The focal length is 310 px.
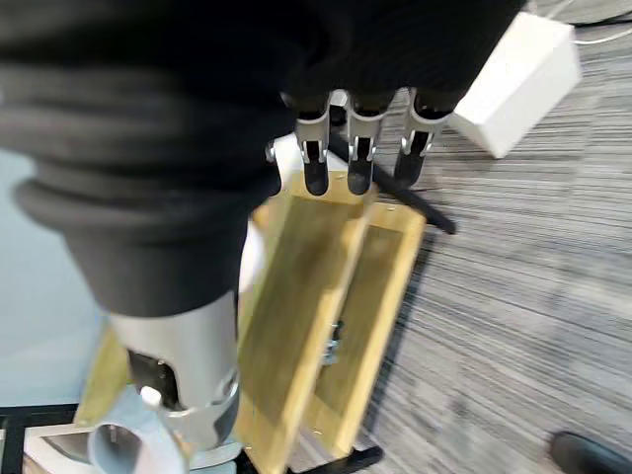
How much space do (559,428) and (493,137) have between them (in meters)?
0.519

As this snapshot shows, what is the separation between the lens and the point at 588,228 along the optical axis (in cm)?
53.7

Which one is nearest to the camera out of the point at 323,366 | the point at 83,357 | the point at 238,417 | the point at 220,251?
the point at 220,251

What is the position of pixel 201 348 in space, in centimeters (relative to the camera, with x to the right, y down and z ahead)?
(-2.2, 2.1, 6.9)

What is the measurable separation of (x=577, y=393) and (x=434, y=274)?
12.08 inches

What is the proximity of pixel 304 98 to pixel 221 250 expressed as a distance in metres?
0.047

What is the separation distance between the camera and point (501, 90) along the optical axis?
55.5 cm

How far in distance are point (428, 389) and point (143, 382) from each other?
702 millimetres

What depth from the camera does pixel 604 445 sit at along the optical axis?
454mm

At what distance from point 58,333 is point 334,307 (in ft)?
1.387

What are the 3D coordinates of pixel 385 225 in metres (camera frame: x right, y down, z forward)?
(0.187, -0.058, 0.697)

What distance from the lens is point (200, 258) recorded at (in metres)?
0.059

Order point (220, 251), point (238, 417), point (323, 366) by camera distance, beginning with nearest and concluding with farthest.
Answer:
point (220, 251)
point (238, 417)
point (323, 366)

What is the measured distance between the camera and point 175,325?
0.206 feet

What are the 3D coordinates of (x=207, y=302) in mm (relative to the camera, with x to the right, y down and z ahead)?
(-20, 11, 65)

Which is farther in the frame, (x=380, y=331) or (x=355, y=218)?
(x=380, y=331)

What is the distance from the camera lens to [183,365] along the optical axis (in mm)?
68

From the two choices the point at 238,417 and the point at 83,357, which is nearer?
the point at 83,357

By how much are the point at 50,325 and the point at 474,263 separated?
76.0 centimetres

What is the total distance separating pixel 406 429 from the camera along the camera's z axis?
66.2 cm

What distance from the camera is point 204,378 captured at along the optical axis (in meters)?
0.073

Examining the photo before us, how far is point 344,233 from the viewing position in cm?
53.7

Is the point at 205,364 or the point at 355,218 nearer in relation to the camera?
the point at 205,364
